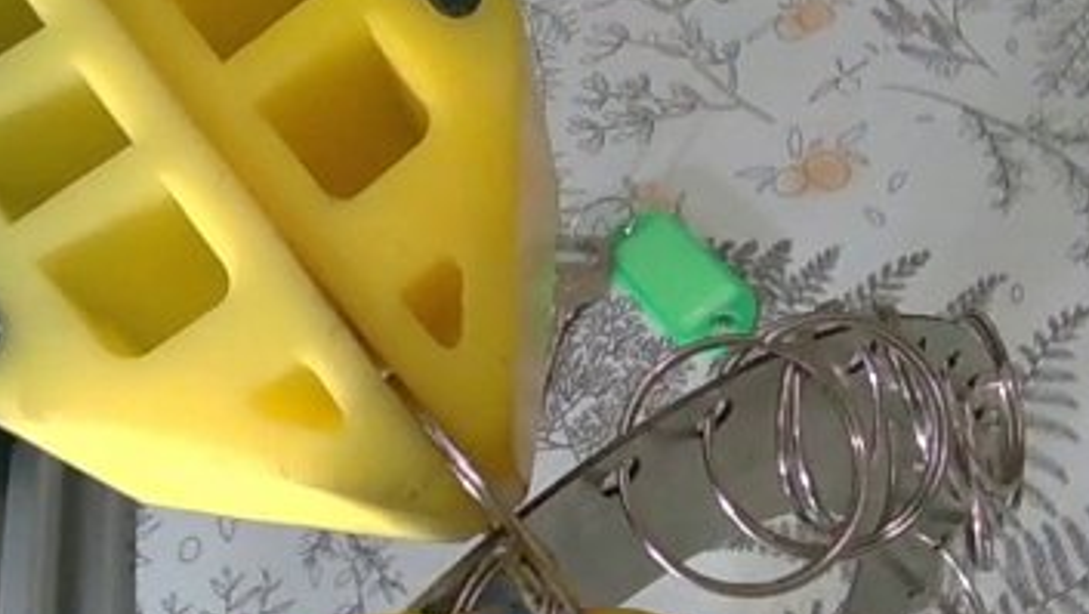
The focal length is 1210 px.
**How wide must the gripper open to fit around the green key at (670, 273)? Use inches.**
The green key at (670, 273): about 0.9 inches.

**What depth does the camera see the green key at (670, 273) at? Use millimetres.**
About 301 millimetres from the camera.

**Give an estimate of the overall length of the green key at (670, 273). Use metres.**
0.039 metres, roughly.

